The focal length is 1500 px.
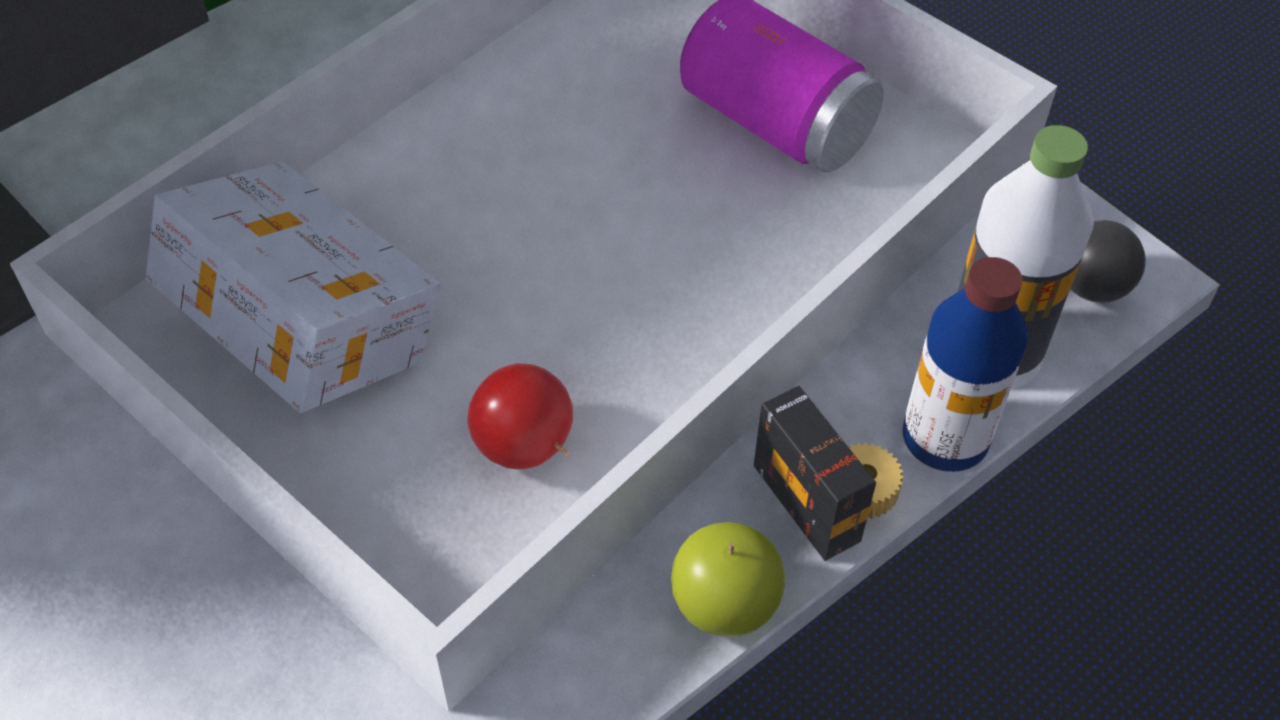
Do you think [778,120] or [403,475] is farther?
[778,120]

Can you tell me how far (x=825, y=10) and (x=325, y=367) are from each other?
0.50m

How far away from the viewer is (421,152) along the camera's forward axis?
111.9 cm

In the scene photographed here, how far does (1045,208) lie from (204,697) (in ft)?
1.85

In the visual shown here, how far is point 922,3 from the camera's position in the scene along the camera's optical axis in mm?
2634

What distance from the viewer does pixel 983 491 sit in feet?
6.67

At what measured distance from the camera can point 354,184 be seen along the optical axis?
3.606ft

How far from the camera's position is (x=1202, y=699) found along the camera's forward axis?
1856 mm

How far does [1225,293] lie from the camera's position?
2246 millimetres

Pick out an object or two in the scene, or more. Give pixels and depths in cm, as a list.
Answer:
- box (290, 283): 91.9 cm
- bottle (967, 369): 87.3 cm

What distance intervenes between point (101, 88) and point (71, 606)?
1.486ft

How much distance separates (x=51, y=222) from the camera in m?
1.08

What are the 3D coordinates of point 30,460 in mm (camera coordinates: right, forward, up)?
(-390, 957, -64)

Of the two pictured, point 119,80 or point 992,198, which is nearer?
point 992,198

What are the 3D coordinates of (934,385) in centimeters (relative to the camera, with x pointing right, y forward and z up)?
(17.8, 90.3, -1.5)

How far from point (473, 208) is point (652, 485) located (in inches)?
11.49

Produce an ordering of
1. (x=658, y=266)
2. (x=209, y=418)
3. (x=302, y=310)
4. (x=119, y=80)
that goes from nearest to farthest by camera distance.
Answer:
(x=302, y=310) → (x=209, y=418) → (x=658, y=266) → (x=119, y=80)

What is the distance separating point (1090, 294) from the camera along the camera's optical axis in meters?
1.02
